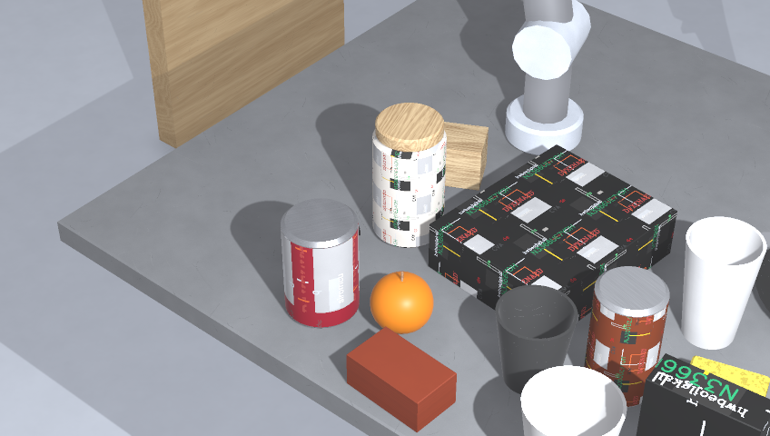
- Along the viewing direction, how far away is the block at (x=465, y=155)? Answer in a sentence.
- The picture puts the block at (x=465, y=155) at a depth of 1.50 metres.
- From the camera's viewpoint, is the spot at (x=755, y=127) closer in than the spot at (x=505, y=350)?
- nope
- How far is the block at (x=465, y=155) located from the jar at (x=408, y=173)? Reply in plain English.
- Straight-line distance, the block at (x=465, y=155) to the jar at (x=408, y=173): 0.14 metres.
